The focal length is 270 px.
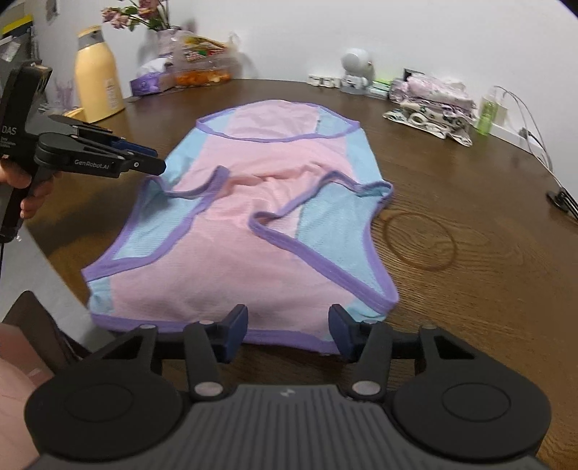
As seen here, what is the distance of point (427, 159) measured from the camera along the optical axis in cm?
35.8

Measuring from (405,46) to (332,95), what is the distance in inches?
10.37

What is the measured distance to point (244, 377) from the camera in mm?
154

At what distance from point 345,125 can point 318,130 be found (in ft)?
0.192

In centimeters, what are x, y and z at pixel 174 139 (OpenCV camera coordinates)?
(-20.2, -18.6, 41.7)

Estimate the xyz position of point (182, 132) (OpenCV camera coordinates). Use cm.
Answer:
(-19.8, -20.8, 44.0)

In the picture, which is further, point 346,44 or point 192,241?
point 346,44

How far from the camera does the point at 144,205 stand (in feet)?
0.896

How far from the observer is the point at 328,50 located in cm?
63.4

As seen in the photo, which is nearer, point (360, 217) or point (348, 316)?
point (348, 316)

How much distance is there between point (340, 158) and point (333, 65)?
53.1 cm

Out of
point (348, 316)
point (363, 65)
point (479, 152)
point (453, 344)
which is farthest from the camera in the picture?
point (363, 65)

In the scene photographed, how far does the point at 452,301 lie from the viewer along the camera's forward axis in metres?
0.186

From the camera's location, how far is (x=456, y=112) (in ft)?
1.277

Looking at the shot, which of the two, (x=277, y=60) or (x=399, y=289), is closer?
(x=399, y=289)

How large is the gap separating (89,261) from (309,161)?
11.09 inches

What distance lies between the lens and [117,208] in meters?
0.280

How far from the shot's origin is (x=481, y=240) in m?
0.235

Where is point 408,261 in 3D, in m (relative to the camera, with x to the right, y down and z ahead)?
(0.102, 0.014, 0.216)

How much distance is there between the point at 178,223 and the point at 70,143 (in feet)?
0.439

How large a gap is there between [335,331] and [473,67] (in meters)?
0.758

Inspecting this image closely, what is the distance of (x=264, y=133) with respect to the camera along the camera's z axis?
39.4 cm

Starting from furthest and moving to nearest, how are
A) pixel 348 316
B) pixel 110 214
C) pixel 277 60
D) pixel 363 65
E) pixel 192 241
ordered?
pixel 277 60 → pixel 363 65 → pixel 110 214 → pixel 192 241 → pixel 348 316
